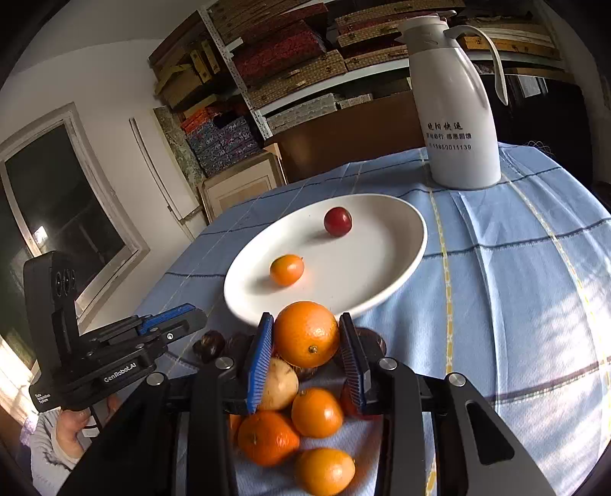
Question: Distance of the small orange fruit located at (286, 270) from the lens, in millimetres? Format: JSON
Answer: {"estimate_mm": 271}

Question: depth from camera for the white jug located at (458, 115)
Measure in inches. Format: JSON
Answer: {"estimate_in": 9.5}

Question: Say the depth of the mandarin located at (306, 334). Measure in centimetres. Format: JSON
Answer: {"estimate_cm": 10.5}

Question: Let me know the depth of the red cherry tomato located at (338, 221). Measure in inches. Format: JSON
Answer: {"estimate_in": 12.3}

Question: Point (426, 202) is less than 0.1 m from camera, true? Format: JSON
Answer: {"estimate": false}

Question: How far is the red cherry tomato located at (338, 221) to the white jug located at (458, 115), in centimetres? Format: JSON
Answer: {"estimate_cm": 25.1}

